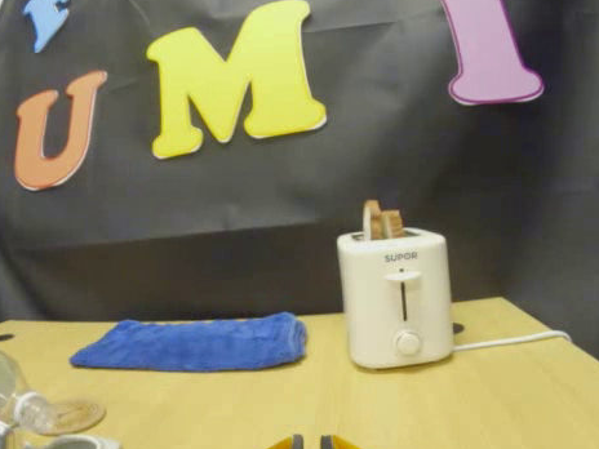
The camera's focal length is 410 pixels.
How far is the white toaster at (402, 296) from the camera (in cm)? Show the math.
True size ≈ 12.2 cm
Edges: (343, 302), (450, 293)
Size in pixels = √((450 − 343)² + (302 − 293)²) = 107 px
Distance = focal length × true size ÷ size in pixels = 410 × 12.2 ÷ 107 = 46.7 cm
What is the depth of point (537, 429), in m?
0.280
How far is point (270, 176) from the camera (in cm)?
69.7
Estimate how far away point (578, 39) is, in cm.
49.0
